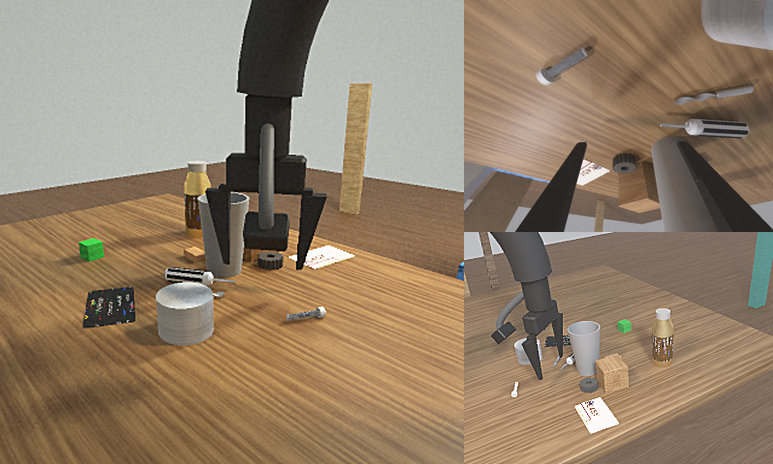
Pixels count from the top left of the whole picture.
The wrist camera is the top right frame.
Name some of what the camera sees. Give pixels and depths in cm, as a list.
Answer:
- cube (639,190): 15.6 cm
- gear (624,162): 15.6 cm
- screwdriver (713,128): 11.5 cm
- cup (678,191): 9.8 cm
- card (590,172): 20.0 cm
- bolt (560,67): 8.4 cm

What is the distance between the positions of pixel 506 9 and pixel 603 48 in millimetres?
62

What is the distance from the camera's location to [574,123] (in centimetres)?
13.0

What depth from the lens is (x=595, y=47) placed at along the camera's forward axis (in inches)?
3.29

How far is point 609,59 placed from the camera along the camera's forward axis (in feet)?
0.292

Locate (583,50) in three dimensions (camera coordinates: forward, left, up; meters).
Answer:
(0.078, 0.024, 0.045)

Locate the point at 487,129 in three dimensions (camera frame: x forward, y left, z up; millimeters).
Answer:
(134, 154, -16)

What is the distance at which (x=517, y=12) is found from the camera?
72mm

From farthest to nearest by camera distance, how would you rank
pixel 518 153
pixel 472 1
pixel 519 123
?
pixel 518 153, pixel 519 123, pixel 472 1

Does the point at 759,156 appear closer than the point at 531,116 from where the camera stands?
No

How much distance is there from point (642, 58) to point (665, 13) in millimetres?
29

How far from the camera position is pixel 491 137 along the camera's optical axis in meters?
0.142

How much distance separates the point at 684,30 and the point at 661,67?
0.026 meters

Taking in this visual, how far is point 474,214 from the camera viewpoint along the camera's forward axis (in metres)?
1.067

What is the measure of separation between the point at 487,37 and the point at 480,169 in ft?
4.222

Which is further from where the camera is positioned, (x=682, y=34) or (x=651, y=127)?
(x=651, y=127)

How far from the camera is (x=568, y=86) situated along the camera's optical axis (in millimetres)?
102

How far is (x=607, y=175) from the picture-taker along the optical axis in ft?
0.690
